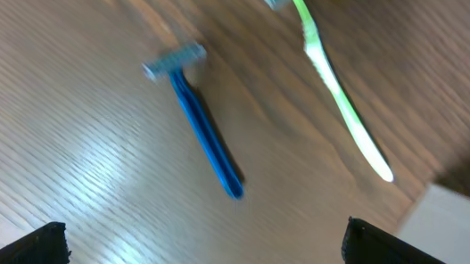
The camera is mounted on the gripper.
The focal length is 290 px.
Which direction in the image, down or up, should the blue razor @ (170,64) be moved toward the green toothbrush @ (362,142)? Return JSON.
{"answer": "down"}
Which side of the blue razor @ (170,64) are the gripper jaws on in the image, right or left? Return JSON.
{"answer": "right"}
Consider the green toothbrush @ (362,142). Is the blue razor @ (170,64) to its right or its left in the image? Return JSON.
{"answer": "left"}
